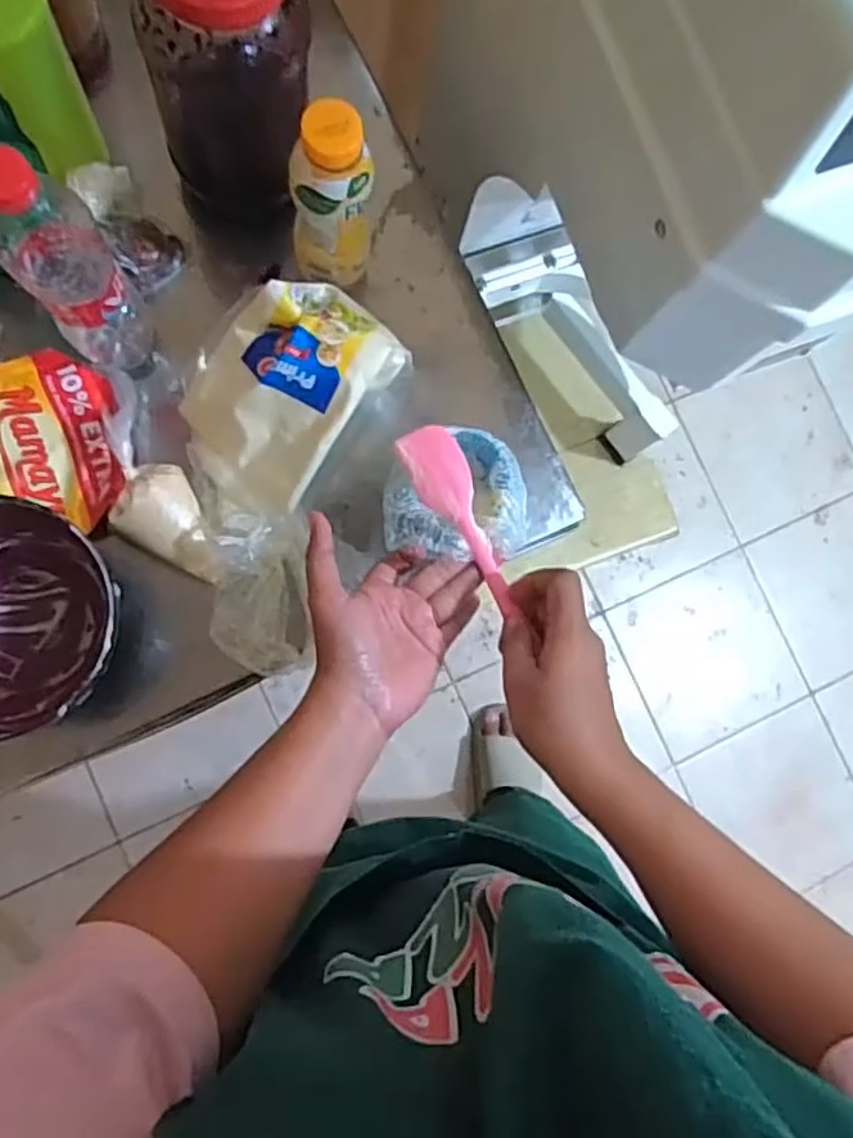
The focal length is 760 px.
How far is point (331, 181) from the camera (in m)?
0.531
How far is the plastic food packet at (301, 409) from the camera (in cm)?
57.9
